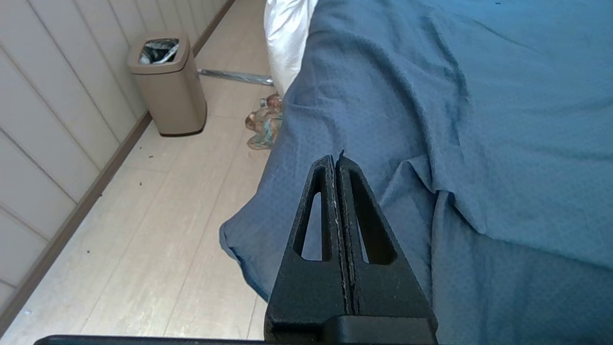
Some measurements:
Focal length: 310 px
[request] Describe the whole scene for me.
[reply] A black two-fingered gripper points into a room where a large blue cloth is draped over a broad surface and hangs down towards a pale wood-look floor. To the left, a brownish bin stands by a light panelled wall with a brown skirting board. Something white and bulky and a crumpled item are next to the cloth.
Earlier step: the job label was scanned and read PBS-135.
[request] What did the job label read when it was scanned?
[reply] PBS-135
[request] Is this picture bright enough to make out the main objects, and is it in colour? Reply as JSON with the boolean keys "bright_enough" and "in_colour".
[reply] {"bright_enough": true, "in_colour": true}
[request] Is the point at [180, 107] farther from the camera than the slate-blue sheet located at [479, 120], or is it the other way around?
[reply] The point at [180, 107].
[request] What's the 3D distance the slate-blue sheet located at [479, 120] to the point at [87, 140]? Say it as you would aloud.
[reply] One hundred nineteen centimetres.
